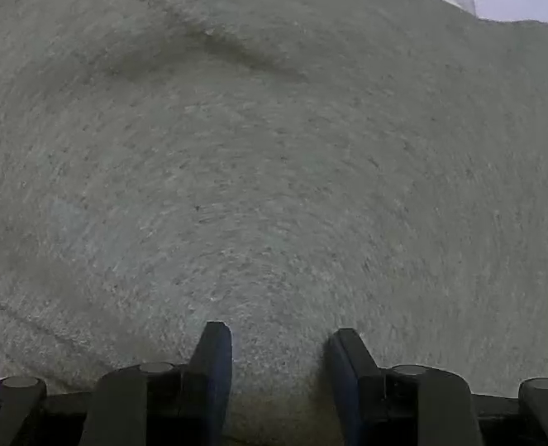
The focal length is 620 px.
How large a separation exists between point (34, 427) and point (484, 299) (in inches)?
5.84

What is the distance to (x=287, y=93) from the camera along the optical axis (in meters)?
0.21

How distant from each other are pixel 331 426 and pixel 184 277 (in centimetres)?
5.4

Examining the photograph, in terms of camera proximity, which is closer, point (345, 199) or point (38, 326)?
point (38, 326)

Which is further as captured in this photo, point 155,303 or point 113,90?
point 113,90

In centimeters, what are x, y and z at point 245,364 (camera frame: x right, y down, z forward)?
(-0.7, 3.5, 15.0)

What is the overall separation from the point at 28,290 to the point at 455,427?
106mm

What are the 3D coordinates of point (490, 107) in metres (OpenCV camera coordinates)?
(0.089, -0.047, 0.240)

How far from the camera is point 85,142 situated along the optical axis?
173mm

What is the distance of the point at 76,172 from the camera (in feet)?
0.55

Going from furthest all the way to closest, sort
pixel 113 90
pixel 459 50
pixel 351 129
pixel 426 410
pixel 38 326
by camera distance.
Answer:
pixel 459 50 > pixel 351 129 > pixel 113 90 > pixel 38 326 > pixel 426 410

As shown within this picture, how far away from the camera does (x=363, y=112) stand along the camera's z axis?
0.21m

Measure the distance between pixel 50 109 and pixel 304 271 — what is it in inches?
3.47

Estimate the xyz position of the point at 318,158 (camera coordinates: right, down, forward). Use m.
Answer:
(0.014, -0.021, 0.197)

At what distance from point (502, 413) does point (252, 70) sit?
0.14m

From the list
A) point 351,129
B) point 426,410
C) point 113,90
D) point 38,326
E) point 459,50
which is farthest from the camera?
point 459,50

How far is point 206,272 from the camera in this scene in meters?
0.17

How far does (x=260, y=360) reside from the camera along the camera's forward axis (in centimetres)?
15.2

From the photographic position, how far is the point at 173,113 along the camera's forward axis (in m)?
0.19

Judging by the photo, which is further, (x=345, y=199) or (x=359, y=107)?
(x=359, y=107)

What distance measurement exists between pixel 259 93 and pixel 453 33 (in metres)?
0.11

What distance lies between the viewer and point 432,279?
0.618 feet

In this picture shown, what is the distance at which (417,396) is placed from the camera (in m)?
0.10
